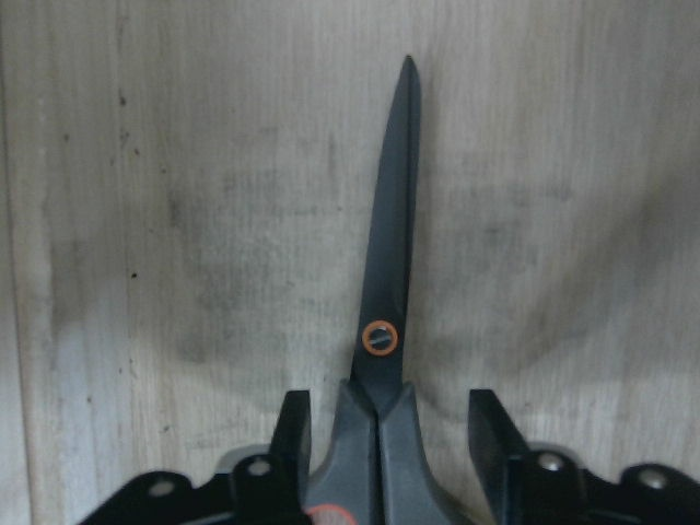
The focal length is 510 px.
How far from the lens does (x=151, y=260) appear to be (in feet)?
0.516

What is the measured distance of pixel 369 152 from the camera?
149 millimetres

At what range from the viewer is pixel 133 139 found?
0.502 ft

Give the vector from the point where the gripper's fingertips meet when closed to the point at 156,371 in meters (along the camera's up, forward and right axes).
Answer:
(0.023, 0.001, -0.075)

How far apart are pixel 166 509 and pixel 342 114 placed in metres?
0.109

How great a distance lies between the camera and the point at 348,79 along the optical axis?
148 mm

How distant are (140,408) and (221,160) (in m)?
0.083

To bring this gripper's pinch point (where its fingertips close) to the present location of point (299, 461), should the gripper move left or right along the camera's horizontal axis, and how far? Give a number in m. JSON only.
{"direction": "left", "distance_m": 0.025}

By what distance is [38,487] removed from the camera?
124 millimetres

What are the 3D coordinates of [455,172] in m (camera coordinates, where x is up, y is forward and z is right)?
(0.026, 0.148, 0.029)

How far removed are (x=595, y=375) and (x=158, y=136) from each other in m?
0.150

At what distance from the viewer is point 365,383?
15.0 centimetres

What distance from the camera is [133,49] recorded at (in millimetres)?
150

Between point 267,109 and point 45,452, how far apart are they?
0.356ft

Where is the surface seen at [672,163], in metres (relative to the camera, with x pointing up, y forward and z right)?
(0.028, 0.145, 0.091)

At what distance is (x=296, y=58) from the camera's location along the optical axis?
0.148m

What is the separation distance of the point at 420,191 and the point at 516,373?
62 millimetres

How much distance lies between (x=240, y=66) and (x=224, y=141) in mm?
22

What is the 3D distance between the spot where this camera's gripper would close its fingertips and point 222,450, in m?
0.054

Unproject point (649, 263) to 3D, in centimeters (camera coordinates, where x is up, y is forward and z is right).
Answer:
(-0.1, 14.8, 8.6)

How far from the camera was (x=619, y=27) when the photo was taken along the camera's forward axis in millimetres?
142
